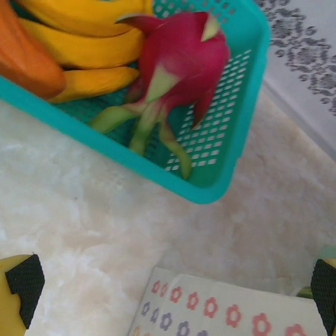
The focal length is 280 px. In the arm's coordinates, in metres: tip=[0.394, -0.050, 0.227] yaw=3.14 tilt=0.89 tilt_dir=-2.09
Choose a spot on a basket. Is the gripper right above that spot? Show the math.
Basket: pixel (215, 192)
Spot straight below the gripper: (64, 256)
Offset right in the picture: about 0.100 m
Offset up in the picture: about 0.055 m
Picture right, in the arm's axes = (cos(yaw), sin(yaw)) = (cos(3.14), sin(3.14)) = (-1.000, 0.002)
Picture up, in the arm's axes = (-sin(yaw), cos(yaw)) = (-0.002, -1.000)
Move = offset right * picture right + offset up * picture up = 0.100 * (-1.000, 0.002) + 0.055 * (-0.002, -1.000) = (-0.100, -0.055) m
New position = tip + move = (0.394, -0.050) + (-0.100, -0.055) = (0.294, -0.105) m
Length of the move = sqrt((-0.100)^2 + (-0.055)^2) = 0.114 m
Lined up (within 0.02 m)? 0.114 >= 0.02, so no
